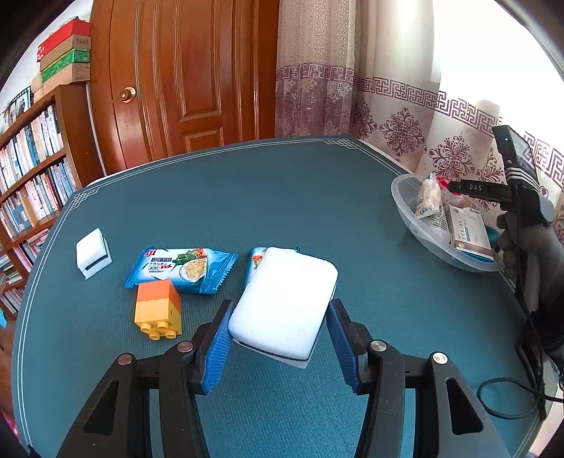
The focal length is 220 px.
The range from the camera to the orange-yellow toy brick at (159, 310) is 144 millimeters.
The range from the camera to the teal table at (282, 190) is 320 millimeters.
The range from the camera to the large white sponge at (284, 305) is 107 millimeters.
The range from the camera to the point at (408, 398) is 124 millimeters.
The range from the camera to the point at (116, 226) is 255 millimeters.
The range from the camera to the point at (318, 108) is 524 millimeters.
